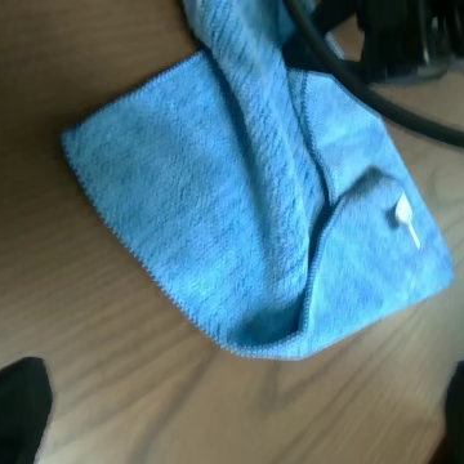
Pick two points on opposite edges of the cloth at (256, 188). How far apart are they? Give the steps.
Physical size ~ 18.8 cm
Endpoints: (160, 75), (371, 322)
Apparent size = sqrt((371 - 160)**2 + (322 - 75)**2) = 325 px
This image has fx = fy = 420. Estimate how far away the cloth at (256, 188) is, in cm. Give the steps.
Distance = focal length * physical size / apparent size = 420 * 18.8 / 325 = 24.3 cm
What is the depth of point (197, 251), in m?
0.20
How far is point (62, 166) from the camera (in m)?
0.17
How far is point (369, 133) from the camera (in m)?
0.29
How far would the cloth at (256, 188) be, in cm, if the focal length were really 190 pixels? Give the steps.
Distance = focal length * physical size / apparent size = 190 * 18.8 / 325 = 11.0 cm
